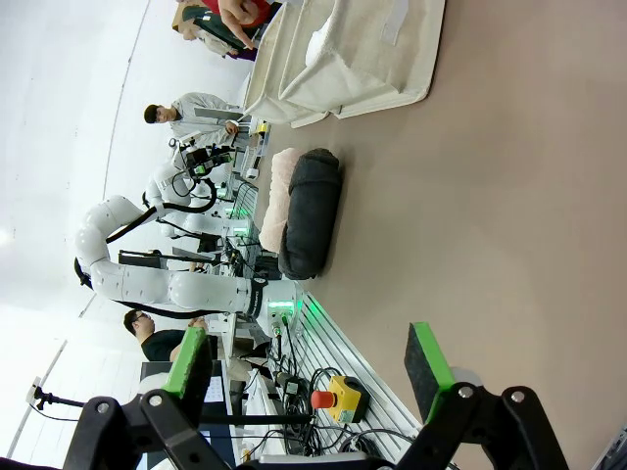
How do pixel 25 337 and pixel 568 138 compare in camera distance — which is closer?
pixel 568 138

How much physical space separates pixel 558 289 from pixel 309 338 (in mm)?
841

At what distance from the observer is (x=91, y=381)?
3.19m

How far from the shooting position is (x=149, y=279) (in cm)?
100.8

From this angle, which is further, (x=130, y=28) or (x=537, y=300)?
(x=130, y=28)

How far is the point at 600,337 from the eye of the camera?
6.45 inches

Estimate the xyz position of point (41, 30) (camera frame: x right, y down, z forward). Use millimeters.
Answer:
(-4008, -3110, 3374)

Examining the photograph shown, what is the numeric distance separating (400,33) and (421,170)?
162 millimetres

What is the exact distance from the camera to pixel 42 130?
12.201ft

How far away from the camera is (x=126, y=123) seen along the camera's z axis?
4213 mm

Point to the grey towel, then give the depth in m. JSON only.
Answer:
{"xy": [312, 211], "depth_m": 0.544}

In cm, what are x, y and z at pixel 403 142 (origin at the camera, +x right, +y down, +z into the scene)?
(10.9, -12.2, 41.4)

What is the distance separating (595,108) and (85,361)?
465.2 cm

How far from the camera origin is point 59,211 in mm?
3996

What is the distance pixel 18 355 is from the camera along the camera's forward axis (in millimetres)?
2950

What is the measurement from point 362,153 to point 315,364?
0.62m

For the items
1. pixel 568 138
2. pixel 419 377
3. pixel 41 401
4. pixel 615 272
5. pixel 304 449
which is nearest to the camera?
pixel 419 377

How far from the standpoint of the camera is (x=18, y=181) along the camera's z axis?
12.031ft
